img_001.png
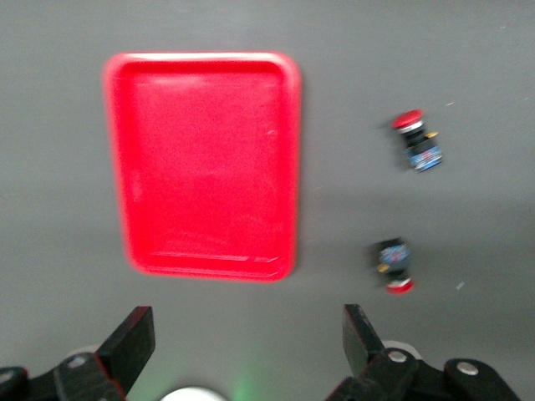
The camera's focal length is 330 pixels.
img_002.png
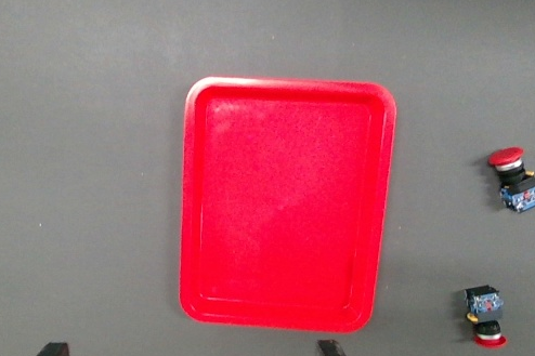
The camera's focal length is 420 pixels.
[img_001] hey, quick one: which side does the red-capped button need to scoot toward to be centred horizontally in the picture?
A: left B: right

A

